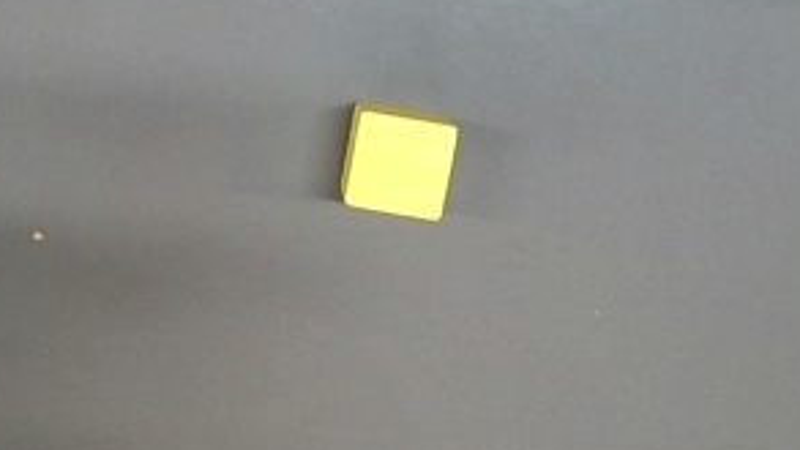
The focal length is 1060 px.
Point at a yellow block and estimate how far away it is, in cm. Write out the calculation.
Position in the image: (400, 165)
Endpoints: (349, 153), (451, 171)
Size in the image = √((451 - 349)² + (171 - 153)²) = 104 px
Actual size ≈ 5.1 cm
Distance from the camera = focal length × actual size / size in the image = 1060 × 5.1 / 104 = 52.0 cm
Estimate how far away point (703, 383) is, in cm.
59.4
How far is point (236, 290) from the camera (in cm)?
58.2
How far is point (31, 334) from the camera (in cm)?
58.4
